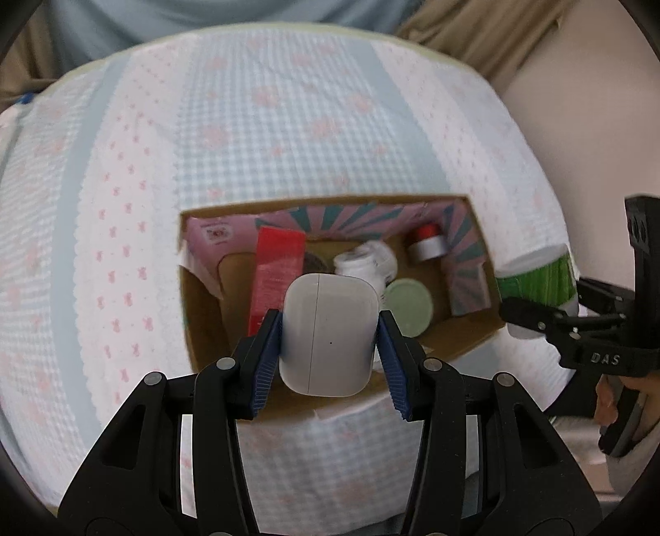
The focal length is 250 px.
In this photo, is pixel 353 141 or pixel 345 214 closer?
pixel 345 214

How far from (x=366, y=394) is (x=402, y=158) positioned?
0.350 metres

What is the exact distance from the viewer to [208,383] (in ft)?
0.209

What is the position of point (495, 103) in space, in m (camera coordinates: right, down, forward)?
(0.539, -0.500, 0.587)

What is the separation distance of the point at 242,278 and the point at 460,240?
0.266 m

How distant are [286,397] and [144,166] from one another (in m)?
0.341

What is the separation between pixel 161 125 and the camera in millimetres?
291

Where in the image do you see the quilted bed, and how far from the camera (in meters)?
[289,136], 0.340 meters

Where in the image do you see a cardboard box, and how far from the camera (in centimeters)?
[474, 334], 24.1 centimeters

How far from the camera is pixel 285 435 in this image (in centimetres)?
22.9

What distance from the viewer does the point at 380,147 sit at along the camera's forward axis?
0.379m

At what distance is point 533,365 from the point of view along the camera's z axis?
34.6 centimetres

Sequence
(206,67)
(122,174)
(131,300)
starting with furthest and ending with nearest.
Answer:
1. (206,67)
2. (122,174)
3. (131,300)

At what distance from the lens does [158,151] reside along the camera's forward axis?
11.07 inches

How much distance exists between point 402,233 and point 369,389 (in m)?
0.205

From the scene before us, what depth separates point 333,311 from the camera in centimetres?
11.2

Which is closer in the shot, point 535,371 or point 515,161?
point 535,371

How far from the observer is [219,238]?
8.75 inches

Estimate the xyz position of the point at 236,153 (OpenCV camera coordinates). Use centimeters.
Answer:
(-12.7, -14.0, 31.2)
